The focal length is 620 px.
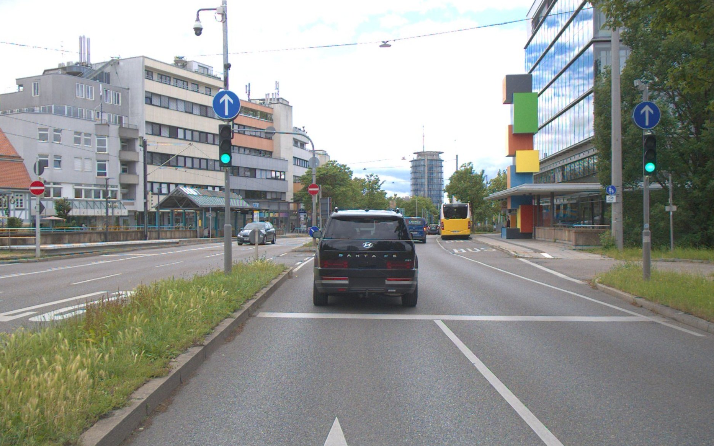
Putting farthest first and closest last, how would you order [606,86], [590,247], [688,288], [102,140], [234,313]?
[102,140], [606,86], [590,247], [688,288], [234,313]

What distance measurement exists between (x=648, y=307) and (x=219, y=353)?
792 cm

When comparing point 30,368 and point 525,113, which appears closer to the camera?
point 30,368

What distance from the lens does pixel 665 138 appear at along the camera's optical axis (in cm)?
2755

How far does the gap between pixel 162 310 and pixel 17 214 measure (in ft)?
193

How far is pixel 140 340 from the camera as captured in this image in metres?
5.96

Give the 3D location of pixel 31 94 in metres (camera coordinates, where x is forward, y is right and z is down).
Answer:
(75.13, -39.47, -14.85)

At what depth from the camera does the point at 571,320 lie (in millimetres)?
9841

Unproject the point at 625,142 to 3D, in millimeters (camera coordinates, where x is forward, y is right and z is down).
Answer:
(30265, 13197, -3744)

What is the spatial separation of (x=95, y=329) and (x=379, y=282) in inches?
192

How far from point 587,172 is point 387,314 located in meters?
40.6

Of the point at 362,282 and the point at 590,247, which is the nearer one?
the point at 362,282

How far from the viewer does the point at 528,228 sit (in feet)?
155

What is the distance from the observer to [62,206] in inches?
2634

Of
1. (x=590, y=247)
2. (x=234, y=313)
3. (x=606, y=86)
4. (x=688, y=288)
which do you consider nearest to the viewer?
(x=234, y=313)

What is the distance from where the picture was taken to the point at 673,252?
24.7 metres

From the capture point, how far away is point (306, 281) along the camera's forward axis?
15.9 m

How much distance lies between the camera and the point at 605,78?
107 ft

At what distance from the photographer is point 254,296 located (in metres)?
11.0

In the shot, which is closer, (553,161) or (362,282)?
(362,282)

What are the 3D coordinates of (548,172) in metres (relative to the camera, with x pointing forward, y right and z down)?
(61.11, 18.95, -4.79)

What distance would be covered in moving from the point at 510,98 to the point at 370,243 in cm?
4059

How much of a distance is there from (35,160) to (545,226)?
56.8 m
